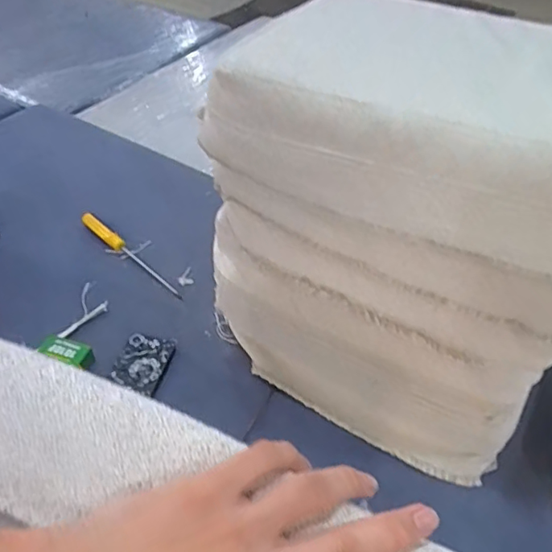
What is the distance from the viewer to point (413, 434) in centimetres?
77.1

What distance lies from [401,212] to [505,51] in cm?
26.5

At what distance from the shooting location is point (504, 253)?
1.625ft

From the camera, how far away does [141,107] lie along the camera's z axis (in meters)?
1.721

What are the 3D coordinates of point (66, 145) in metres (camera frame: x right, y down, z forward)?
(-0.494, -0.308, 1.280)

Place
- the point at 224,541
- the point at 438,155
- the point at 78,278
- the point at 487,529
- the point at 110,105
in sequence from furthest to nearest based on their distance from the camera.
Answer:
the point at 110,105, the point at 78,278, the point at 487,529, the point at 438,155, the point at 224,541

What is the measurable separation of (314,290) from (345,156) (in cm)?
24.2

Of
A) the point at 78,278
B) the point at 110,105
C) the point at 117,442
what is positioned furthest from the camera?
the point at 110,105

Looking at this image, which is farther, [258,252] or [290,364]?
[290,364]

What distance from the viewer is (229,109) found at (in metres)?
0.531

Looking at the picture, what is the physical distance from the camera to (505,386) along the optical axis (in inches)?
25.76

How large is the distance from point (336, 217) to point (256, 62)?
170mm

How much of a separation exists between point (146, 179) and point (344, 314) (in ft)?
2.202

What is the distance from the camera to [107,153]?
49.19 inches

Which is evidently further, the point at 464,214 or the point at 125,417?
the point at 464,214

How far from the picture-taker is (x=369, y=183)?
19.96 inches

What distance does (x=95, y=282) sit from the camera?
1.013 meters

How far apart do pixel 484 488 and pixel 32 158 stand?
1.128 m

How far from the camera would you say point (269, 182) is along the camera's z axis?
572 millimetres

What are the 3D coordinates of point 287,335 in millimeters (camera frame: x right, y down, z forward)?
(17, 87, 787)

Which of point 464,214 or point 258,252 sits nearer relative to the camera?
point 464,214

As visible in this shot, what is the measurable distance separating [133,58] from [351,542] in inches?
73.73

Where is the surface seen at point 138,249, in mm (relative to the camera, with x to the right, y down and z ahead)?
(-270, -52, 1070)
